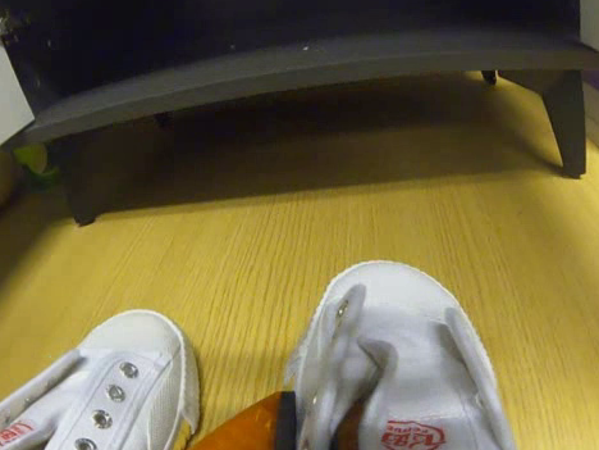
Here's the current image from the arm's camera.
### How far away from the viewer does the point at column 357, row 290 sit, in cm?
Somewhere near 16.9 cm.

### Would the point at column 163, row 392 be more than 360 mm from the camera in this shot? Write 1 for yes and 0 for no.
0

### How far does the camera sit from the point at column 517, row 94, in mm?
About 447 mm from the camera.

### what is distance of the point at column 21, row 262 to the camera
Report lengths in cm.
Approximately 35.5 cm.

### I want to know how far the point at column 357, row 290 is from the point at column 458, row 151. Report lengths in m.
About 0.254 m apart.

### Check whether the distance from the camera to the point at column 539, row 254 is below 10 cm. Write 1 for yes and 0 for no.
0

